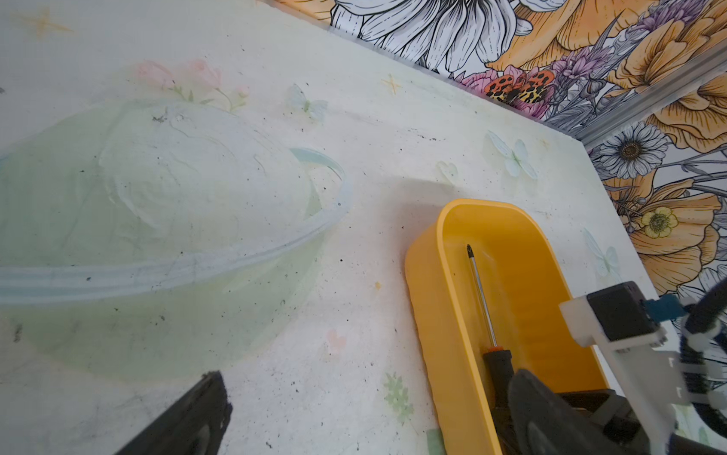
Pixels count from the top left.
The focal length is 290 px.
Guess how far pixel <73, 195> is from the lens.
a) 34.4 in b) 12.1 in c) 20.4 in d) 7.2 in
d
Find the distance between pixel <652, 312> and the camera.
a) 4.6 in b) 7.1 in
b
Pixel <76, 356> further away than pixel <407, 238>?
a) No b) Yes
a
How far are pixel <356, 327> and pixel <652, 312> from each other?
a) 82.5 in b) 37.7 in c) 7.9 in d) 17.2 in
c
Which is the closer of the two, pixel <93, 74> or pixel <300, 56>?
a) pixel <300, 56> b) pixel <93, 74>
b
